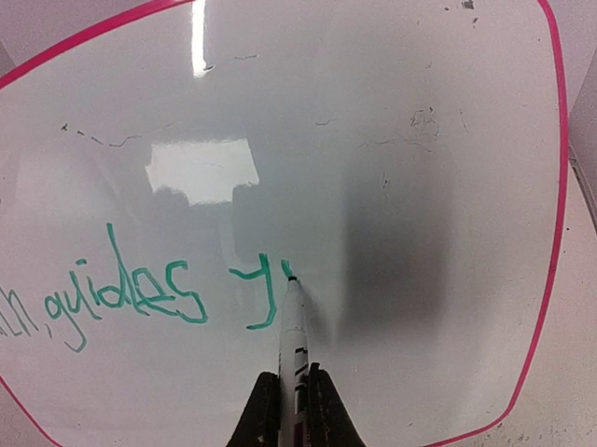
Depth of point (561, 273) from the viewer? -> I'd say 13.7 centimetres.
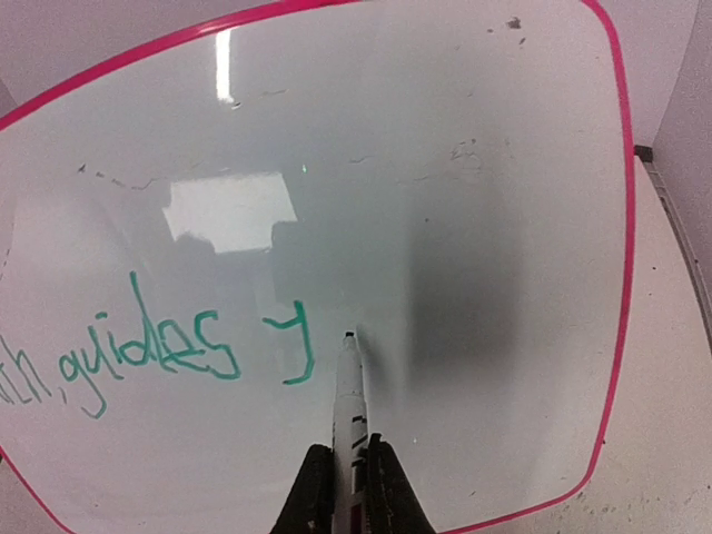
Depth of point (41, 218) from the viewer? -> I'd say 13.5 centimetres.
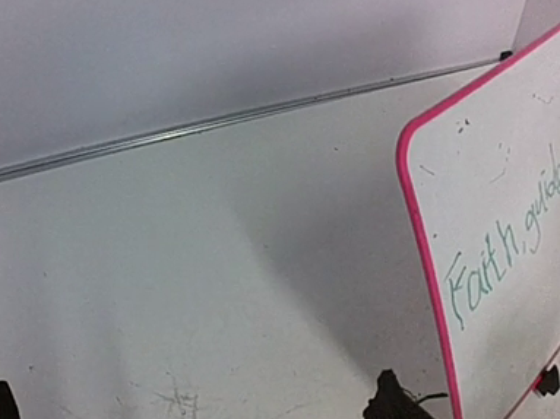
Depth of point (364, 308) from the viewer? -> I'd say 51.1 centimetres.
